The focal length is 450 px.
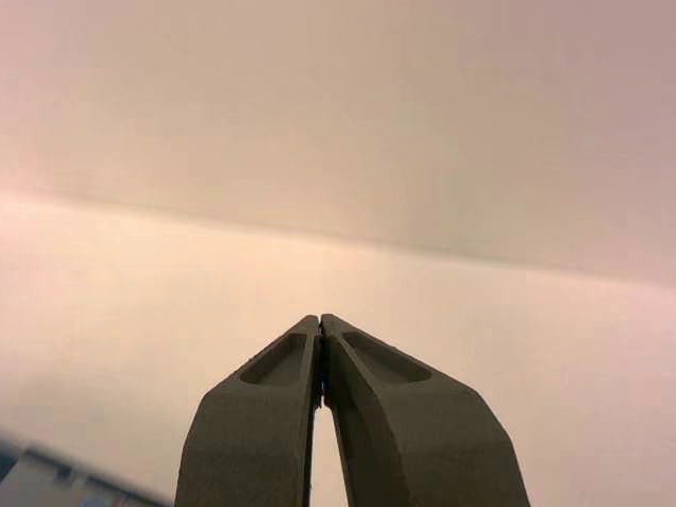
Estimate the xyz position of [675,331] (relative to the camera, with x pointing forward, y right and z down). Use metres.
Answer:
(0.530, 0.367, 0.085)

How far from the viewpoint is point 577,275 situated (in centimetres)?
59.1

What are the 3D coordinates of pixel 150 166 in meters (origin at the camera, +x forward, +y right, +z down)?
(0.650, -0.283, -0.132)

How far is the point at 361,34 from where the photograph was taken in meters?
0.470

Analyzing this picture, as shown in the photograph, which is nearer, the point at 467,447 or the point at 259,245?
the point at 467,447

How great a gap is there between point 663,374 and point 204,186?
0.596 meters

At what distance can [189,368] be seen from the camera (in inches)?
18.81

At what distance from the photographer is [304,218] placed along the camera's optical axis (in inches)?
25.34

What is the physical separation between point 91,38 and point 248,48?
21.8 centimetres

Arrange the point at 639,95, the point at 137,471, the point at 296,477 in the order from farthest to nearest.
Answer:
the point at 639,95, the point at 137,471, the point at 296,477

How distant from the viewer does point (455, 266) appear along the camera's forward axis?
0.599 meters

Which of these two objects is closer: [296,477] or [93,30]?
[296,477]

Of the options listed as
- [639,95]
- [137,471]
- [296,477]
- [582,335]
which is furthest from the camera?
[582,335]

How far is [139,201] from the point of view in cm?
68.4

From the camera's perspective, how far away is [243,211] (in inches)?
25.96

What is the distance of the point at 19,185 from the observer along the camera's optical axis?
0.721m

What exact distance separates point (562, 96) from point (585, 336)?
0.846 ft

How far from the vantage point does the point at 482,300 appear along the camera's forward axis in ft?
1.828

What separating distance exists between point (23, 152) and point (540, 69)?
29.70 inches

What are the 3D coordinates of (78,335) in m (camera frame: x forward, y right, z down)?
(0.505, -0.310, 0.098)

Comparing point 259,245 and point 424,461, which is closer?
point 424,461

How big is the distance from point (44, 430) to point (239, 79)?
17.33 inches

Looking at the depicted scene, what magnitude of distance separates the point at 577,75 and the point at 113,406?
56.7 centimetres
